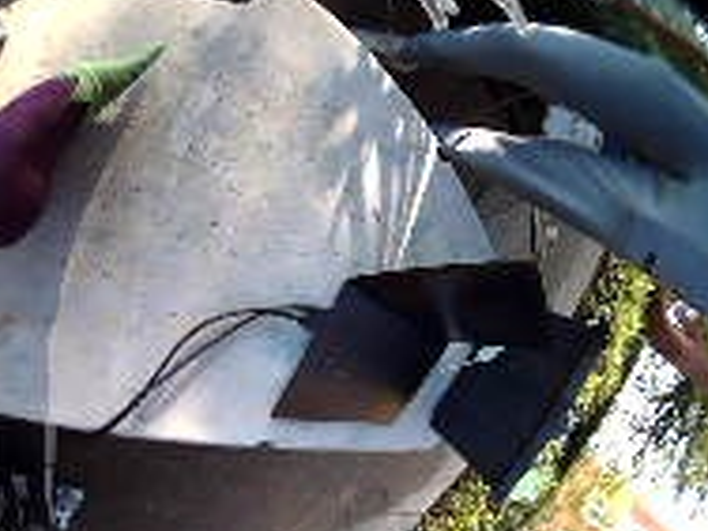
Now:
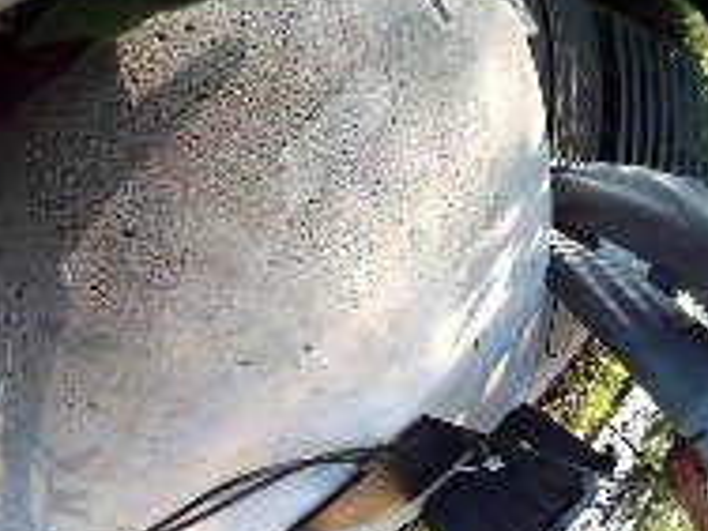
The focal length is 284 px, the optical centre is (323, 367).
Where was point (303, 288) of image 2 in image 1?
[199, 189]
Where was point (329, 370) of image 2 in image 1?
[237, 237]
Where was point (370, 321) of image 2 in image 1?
[254, 202]
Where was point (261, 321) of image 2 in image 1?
[183, 211]
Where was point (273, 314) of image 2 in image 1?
[187, 206]
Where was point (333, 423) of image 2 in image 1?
[261, 283]
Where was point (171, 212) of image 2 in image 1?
[129, 170]
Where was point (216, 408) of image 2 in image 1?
[172, 268]
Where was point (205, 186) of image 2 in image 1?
[140, 156]
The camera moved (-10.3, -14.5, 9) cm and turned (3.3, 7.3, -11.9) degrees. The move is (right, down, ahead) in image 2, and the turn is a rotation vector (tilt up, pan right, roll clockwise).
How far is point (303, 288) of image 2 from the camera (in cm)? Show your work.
In image 1: (199, 189)
Lens distortion: too large to triangulate
Depth ≈ 14.1 cm
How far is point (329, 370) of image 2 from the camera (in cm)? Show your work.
In image 1: (237, 237)
Lens distortion: too large to triangulate
Depth ≈ 18.9 cm
